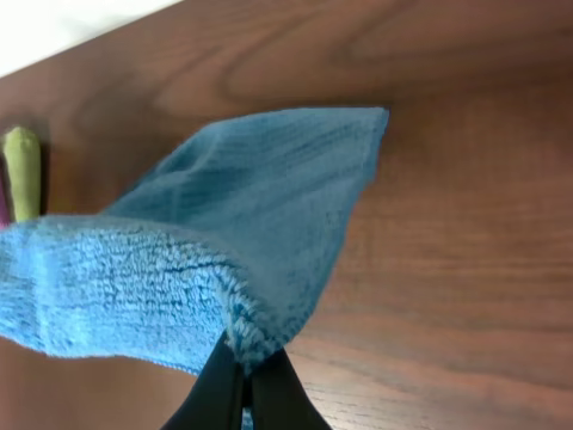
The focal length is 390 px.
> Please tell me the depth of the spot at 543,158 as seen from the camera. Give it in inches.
9.5 in
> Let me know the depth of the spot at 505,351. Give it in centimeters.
23.6 cm
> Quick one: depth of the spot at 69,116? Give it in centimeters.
42.9 cm
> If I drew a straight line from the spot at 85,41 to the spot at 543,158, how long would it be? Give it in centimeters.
47.1 cm
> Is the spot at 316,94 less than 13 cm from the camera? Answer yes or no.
No
